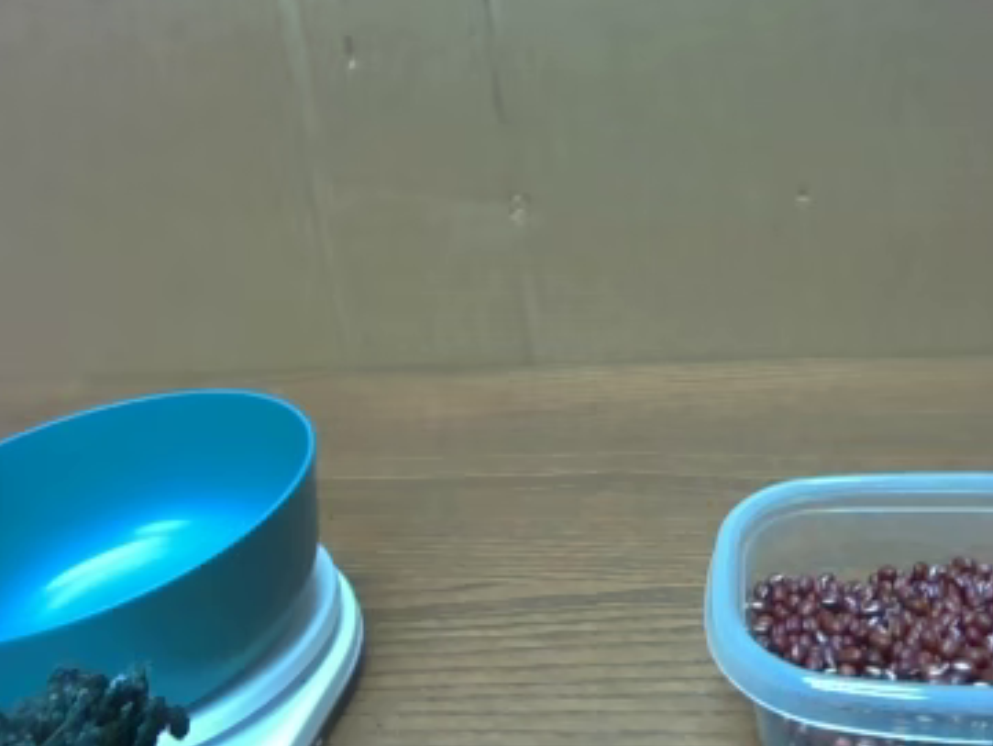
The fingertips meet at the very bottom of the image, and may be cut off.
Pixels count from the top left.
Query: Report the distance the white scale located at 268,728 lies ahead of the fingertips along the gripper's heading. Measure in mm.
Result: 170 millimetres
Query: Report the distance the empty blue bowl located at 78,560 lies ahead of the fingertips along the gripper's heading. Measure in mm.
Result: 251 millimetres
Query: What's the left-right separation from the fingertips to the empty blue bowl located at 78,560? Measure in mm.
Result: 226 millimetres to the left
